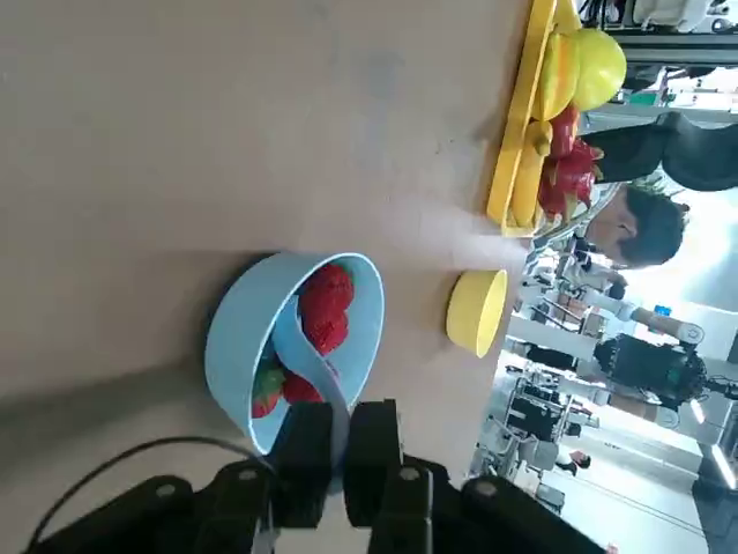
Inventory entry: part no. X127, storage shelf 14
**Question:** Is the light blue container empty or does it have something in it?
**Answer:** It has some red fruit in it.

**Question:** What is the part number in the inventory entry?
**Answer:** X127

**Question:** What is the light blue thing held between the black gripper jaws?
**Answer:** A spoon or scoop

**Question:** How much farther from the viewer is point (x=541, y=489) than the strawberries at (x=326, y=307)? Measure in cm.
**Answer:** Estimated 235.9 cm.

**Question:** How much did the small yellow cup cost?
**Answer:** The photo can't show that.

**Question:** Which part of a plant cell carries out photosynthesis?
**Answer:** The chloroplast

